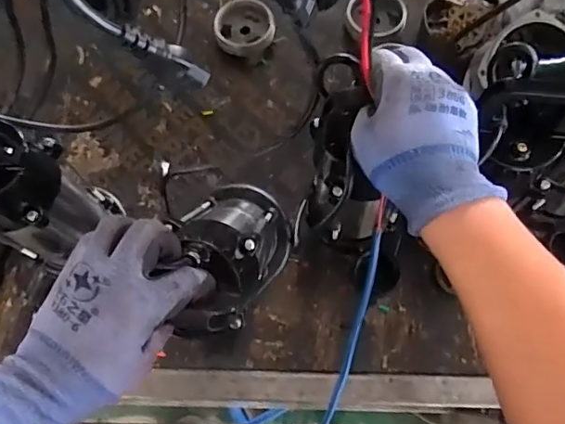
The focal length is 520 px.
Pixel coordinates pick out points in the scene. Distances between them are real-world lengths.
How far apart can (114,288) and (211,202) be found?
265 mm

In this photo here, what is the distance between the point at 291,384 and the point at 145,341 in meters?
0.32

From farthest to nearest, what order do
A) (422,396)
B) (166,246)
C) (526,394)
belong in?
(422,396) > (166,246) > (526,394)

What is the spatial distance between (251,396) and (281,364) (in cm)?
5.1

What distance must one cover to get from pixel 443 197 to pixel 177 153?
47.5 cm

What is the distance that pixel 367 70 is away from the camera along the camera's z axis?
14.93 inches

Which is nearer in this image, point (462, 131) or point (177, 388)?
point (462, 131)

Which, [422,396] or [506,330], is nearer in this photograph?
[506,330]

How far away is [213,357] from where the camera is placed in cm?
64.7

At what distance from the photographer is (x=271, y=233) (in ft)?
1.97

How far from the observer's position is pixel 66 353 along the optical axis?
1.108 feet

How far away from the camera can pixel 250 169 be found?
730mm

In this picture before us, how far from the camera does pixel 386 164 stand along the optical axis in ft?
1.23

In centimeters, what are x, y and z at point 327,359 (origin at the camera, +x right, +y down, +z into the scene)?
(5.5, 18.1, 64.4)

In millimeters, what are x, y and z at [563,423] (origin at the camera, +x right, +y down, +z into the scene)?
(157, 118, 290)

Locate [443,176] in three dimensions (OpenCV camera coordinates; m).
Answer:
(0.109, -0.024, 0.350)

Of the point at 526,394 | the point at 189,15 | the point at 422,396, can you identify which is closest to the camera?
the point at 526,394

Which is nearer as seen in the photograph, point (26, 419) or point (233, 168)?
point (26, 419)

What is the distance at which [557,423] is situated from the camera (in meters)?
0.29

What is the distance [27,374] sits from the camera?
1.094 feet

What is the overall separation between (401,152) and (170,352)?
419 millimetres

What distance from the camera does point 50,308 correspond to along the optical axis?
0.36 m

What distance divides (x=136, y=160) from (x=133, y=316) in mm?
446
